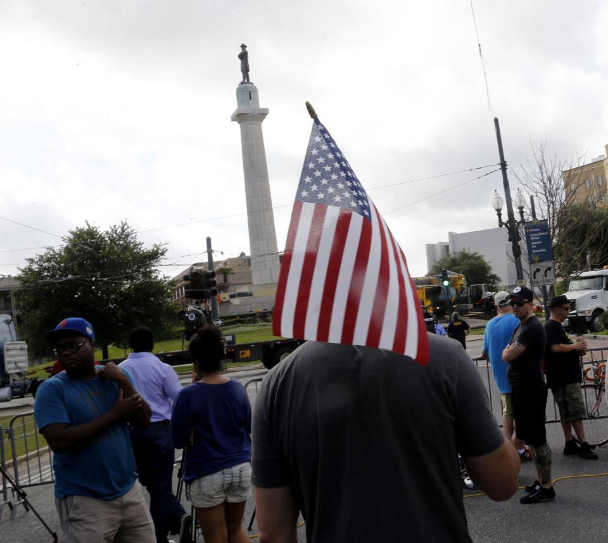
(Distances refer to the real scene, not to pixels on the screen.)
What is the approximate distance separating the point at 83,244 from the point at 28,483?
1445 inches

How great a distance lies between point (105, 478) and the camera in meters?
3.83

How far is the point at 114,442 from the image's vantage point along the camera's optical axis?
3.95m

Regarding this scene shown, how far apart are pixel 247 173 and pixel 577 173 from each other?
3591 cm

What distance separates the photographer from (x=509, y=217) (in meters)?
20.9

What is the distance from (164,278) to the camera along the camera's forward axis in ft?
144

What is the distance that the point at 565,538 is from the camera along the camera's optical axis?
520cm

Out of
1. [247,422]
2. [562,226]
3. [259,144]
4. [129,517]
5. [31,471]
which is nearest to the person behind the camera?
[129,517]

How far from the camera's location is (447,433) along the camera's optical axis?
2076mm

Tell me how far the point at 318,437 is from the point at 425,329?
483 mm

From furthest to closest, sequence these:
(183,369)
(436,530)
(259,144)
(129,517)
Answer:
(259,144) → (183,369) → (129,517) → (436,530)

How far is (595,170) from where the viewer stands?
7062 cm

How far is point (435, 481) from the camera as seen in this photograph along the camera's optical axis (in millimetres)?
2051

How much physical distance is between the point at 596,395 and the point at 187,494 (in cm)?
643

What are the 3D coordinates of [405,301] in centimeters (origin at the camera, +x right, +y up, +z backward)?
(33, -10, -215)

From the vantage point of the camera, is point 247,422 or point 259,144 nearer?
point 247,422

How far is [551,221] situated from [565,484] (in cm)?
2231

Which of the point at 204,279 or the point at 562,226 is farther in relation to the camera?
the point at 562,226

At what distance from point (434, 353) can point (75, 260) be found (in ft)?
142

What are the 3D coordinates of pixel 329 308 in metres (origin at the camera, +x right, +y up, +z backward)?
(0.08, -0.12, -2.13)

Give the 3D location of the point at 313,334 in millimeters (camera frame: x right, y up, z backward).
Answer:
(31, -200, -2094)

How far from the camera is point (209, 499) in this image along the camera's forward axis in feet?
14.9

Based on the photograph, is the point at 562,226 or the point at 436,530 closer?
the point at 436,530
